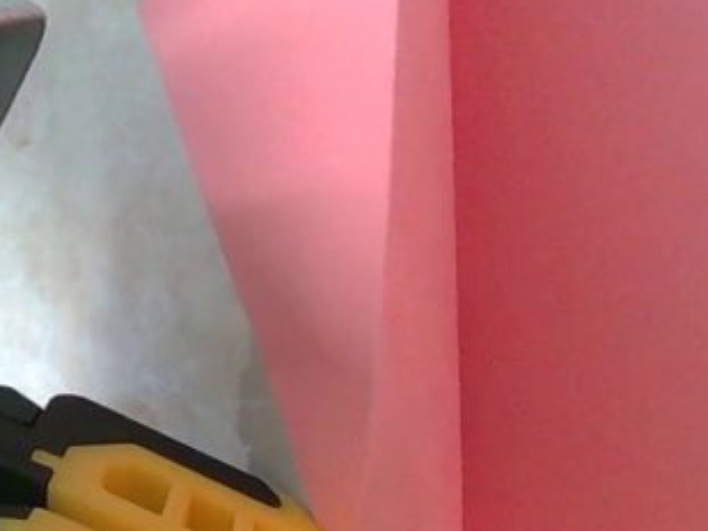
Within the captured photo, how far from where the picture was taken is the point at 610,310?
10.2cm

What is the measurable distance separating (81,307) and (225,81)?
0.243 ft

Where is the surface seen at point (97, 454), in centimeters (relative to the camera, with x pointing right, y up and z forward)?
(-3.7, -2.8, 13.0)

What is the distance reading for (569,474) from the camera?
0.11m

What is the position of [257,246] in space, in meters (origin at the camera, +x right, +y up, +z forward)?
(-0.016, 0.003, 0.150)

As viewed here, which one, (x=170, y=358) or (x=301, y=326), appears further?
(x=170, y=358)

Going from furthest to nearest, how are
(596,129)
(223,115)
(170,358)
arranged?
(170,358)
(223,115)
(596,129)

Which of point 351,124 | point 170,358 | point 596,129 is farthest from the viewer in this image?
point 170,358

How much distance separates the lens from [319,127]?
13.4 cm

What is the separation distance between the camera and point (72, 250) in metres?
0.20

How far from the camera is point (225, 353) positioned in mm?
160

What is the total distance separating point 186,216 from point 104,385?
53 mm

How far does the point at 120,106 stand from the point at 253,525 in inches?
3.42

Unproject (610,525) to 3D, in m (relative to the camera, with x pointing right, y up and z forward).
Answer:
(0.030, -0.031, 0.104)

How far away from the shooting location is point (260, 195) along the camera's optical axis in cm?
14.7

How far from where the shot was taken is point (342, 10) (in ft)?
0.42

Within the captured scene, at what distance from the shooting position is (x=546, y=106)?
0.11m

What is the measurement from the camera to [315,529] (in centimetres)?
14.3

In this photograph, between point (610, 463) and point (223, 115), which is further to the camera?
point (223, 115)

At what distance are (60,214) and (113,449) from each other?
0.274ft

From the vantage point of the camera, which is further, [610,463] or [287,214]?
[287,214]

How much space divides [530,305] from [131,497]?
6.7 cm

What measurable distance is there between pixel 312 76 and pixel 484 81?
0.104ft
